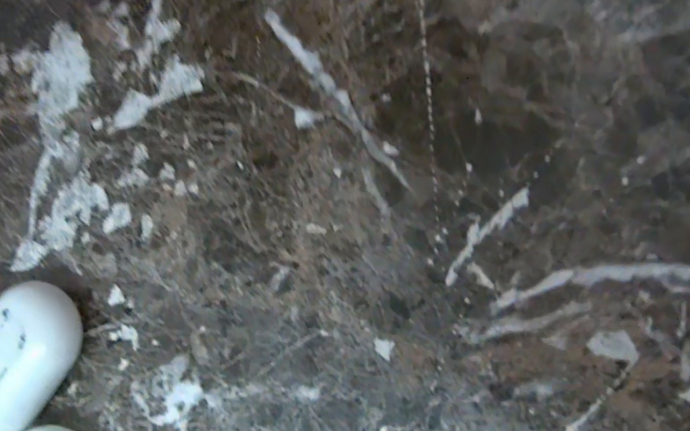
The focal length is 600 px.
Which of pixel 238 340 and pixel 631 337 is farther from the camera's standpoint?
pixel 238 340

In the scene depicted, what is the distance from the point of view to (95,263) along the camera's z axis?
25.6 cm

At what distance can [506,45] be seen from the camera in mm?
205

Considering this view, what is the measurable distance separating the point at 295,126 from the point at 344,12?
4.2cm

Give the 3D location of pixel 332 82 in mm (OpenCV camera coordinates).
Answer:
(-4, -43, 226)

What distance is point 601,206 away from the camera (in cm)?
18.6

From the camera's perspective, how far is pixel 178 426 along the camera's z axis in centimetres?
23.1

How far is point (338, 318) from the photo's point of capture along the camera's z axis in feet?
0.698

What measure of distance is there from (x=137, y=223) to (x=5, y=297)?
0.190ft

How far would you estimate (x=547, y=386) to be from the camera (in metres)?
0.184

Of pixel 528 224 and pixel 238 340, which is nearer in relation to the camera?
pixel 528 224

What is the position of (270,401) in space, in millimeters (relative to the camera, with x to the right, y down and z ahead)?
(-27, 65, 218)

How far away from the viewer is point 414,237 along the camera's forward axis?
0.207 meters

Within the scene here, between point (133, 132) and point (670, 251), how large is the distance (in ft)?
0.672

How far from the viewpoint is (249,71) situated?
0.240m

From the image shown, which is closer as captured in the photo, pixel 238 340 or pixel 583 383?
pixel 583 383

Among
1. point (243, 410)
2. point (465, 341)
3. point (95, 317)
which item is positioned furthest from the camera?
point (95, 317)

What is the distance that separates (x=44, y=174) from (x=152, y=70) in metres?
0.068

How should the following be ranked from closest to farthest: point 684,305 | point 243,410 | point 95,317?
point 684,305
point 243,410
point 95,317

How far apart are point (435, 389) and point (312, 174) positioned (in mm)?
84

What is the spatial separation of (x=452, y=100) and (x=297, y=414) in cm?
11.6

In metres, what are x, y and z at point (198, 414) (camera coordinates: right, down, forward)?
(-0.057, 0.073, 0.228)

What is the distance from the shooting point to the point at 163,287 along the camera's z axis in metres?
0.242
